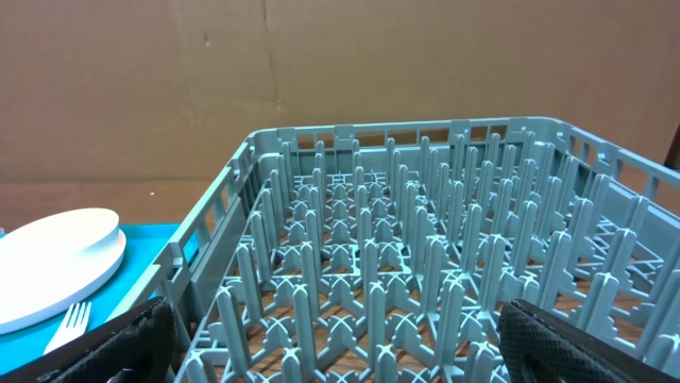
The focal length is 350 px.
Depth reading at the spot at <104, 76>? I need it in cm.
~57.8 cm.
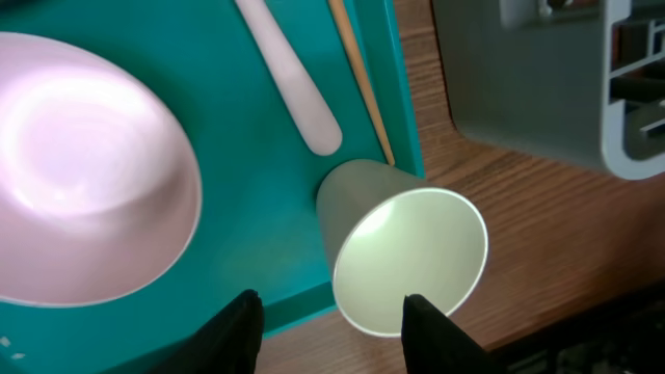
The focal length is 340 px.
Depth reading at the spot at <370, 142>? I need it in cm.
~21.7 cm.
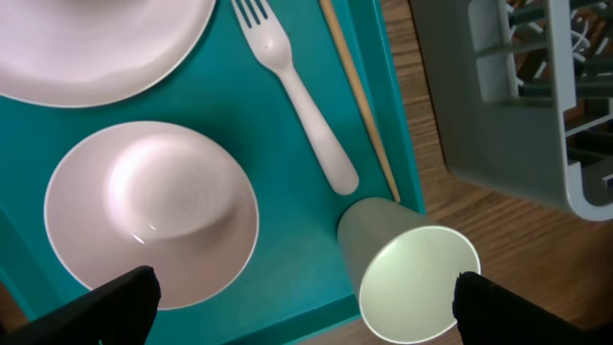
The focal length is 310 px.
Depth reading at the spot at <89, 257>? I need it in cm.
~19.3 cm.
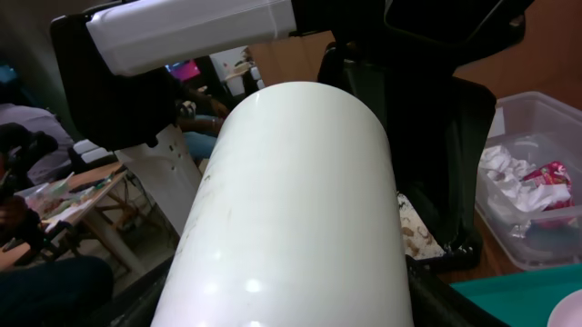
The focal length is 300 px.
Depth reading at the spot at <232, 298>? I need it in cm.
~5.6 cm.
